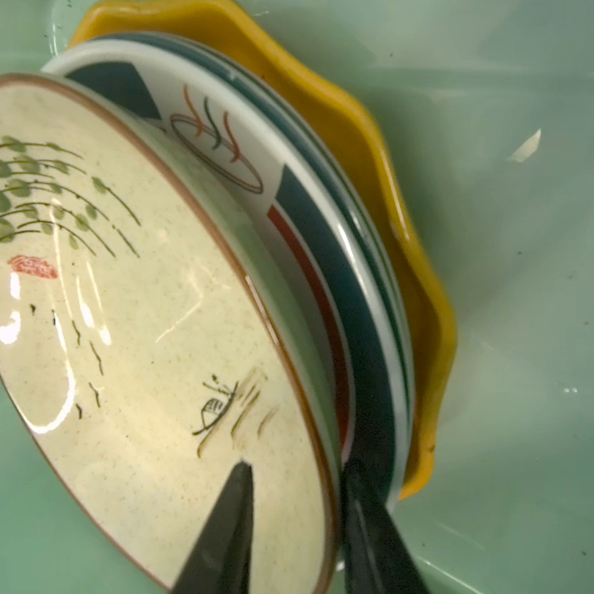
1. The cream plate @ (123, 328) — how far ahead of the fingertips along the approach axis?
0.056m
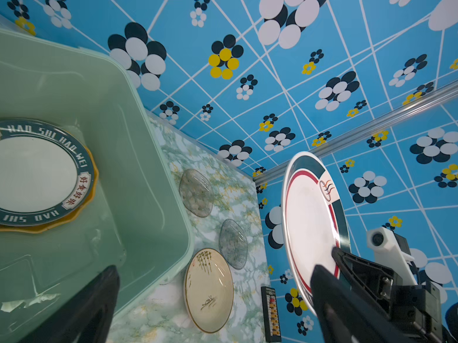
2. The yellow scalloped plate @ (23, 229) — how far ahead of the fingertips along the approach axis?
0.169m
